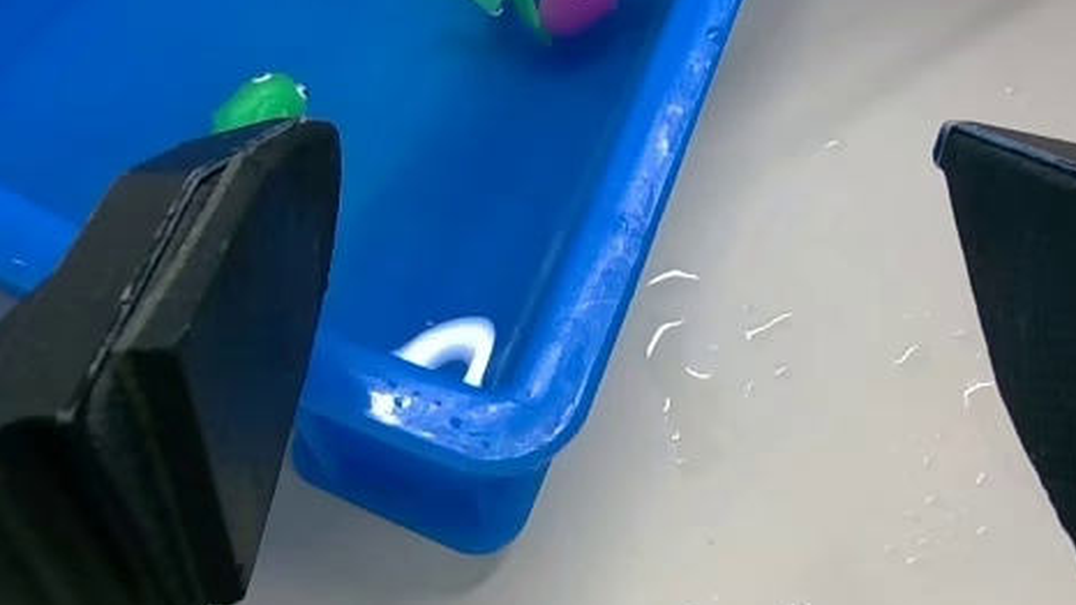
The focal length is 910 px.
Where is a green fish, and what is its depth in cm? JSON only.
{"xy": [264, 100], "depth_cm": 19.5}
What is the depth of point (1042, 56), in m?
0.270
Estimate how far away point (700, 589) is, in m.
0.178
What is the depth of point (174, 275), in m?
0.062
